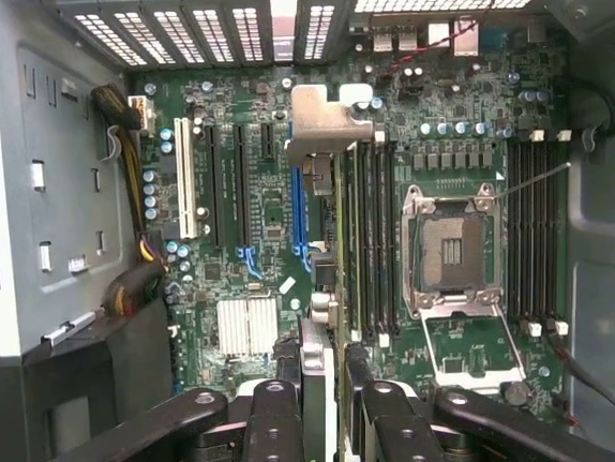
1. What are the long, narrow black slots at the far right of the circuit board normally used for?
They hold memory modules for the computer.
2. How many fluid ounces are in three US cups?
24 fluid ounces
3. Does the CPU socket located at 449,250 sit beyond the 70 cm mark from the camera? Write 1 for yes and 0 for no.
0
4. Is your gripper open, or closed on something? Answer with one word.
Closed
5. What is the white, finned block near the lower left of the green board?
A heatsink
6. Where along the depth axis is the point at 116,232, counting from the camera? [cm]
27.9
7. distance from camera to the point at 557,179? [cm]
32.4
